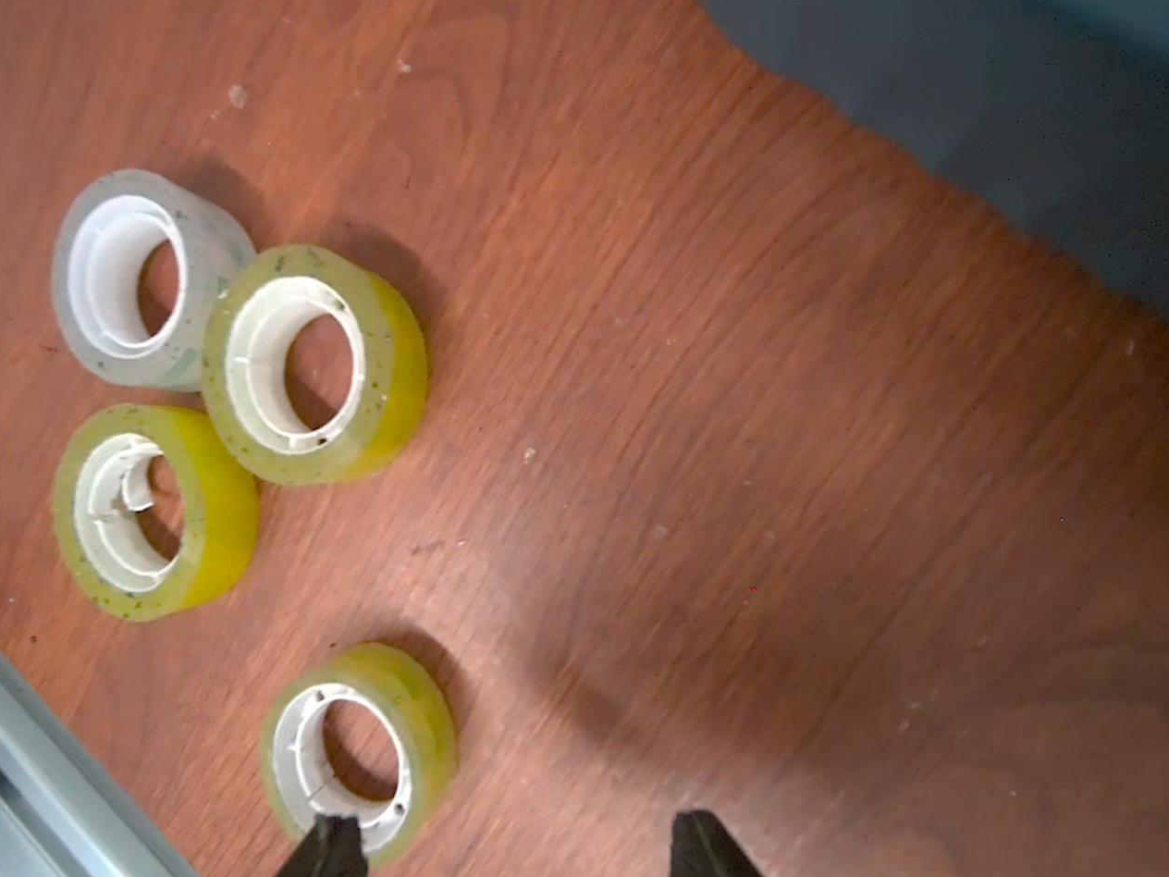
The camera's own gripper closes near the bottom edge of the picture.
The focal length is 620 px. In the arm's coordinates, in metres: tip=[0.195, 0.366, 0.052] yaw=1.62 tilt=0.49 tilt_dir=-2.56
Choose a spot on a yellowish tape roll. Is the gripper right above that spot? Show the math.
Yellowish tape roll: at (300, 283)
Spot straight below the gripper: (584, 743)
Gap right in the image ≈ -0.059 m
Gap up in the image ≈ 0.093 m
Image right, in the arm's axes = (cos(yaw), sin(yaw)) = (cos(1.62), sin(1.62)) = (-0.049, 0.999)
Image up, in the arm's axes = (-sin(yaw), cos(yaw)) = (-0.999, -0.049)
Move = gap right · image right + gap up · image up = -0.059 · (-0.049, 0.999) + 0.093 · (-0.999, -0.049) = (-0.090, -0.063) m
Goal = tip + move = (0.195, 0.366) + (-0.090, -0.063) = (0.105, 0.303) m
Length of the move = √((-0.090)² + (-0.063)²) = 0.110 m
Lined up (within 0.02 m)? 0.110 ≥ 0.02, so no
